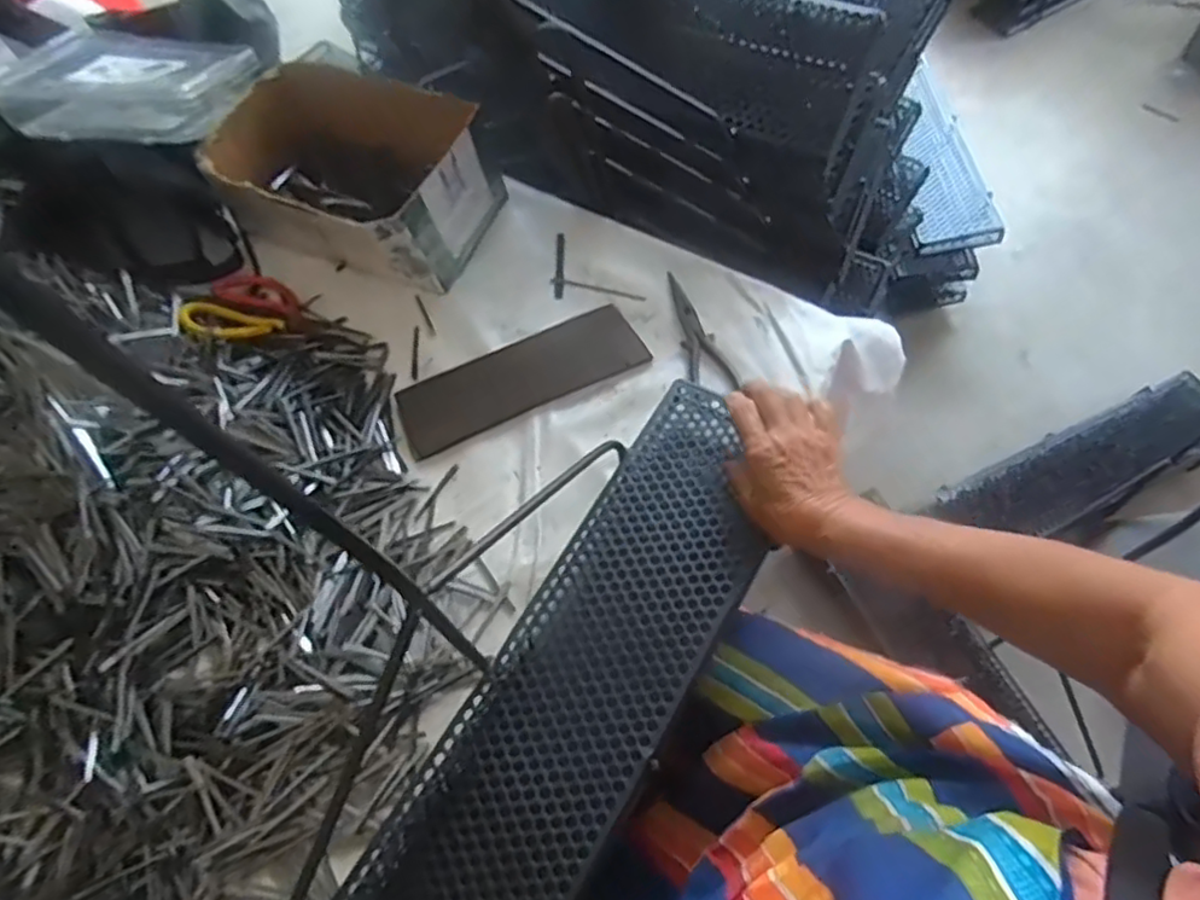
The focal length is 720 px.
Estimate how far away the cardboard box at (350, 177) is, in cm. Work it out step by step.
Edge pixels: (216, 128), (501, 211)
Real span: about 33.7 cm
Apparent span = sqrt((501 - 216)^2 + (211 - 128)^2) = 297 px
Distance = focal length * real span / apparent span = 720 * 33.7 / 297 = 81.7 cm
